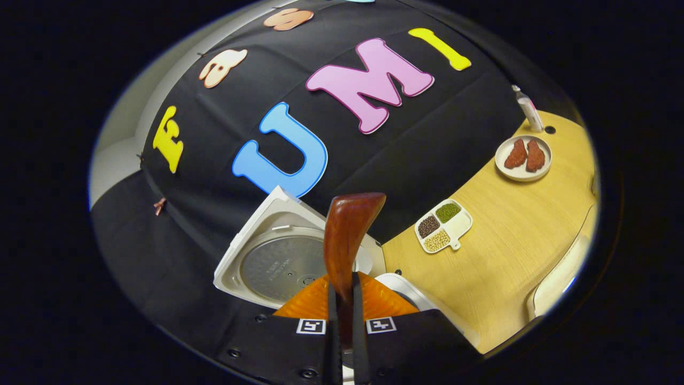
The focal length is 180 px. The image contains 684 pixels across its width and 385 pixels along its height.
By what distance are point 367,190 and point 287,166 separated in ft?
0.967

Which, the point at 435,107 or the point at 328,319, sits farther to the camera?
the point at 435,107

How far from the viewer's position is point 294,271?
25.8 centimetres

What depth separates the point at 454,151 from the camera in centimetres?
51.1

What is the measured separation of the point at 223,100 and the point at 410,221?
93.6cm

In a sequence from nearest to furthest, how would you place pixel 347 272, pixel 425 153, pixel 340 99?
1. pixel 347 272
2. pixel 340 99
3. pixel 425 153

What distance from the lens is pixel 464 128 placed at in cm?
46.7

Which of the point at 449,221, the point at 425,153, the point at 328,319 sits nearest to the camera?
the point at 328,319

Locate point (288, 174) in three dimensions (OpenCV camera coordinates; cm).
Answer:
(-19.2, -8.7, 57.4)

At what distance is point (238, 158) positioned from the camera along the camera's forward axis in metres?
0.537

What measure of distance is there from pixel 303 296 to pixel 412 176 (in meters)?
0.570

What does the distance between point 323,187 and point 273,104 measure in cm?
38.4

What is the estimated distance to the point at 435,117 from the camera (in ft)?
1.532

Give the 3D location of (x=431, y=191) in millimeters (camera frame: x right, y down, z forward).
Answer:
(333, -23, 586)

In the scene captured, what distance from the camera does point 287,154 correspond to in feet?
1.793

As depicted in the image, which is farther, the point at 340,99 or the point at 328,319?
the point at 340,99

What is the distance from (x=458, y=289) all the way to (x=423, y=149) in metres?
0.490

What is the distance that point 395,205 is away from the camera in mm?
615

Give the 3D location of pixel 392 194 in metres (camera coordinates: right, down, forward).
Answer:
(0.177, -0.009, 0.598)

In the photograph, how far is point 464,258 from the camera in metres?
0.308

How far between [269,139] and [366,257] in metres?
0.514

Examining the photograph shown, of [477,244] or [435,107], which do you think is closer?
[477,244]

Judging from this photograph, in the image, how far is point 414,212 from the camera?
0.625m
